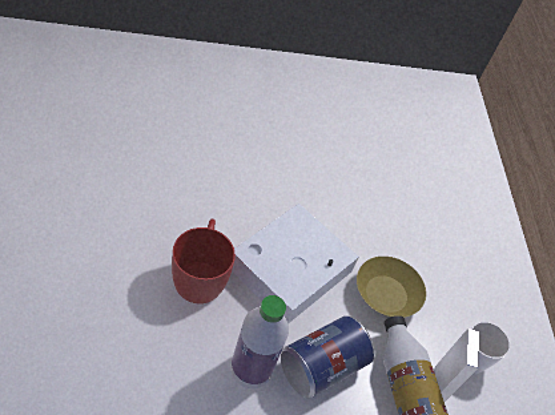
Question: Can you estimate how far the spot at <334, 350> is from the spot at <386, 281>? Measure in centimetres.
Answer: 20.5

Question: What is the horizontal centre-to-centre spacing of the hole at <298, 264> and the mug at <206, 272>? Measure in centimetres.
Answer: 14.5

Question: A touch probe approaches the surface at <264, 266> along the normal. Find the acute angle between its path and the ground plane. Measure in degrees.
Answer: 90

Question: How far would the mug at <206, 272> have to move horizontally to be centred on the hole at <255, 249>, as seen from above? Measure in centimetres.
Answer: 8.7

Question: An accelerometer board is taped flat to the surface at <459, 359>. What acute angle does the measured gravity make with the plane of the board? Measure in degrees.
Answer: 0

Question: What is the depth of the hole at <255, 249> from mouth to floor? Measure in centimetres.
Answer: 0.8

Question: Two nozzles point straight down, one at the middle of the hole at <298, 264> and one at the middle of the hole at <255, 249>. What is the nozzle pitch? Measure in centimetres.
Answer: 6.8

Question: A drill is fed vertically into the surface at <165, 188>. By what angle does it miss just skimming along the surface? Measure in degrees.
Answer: 90

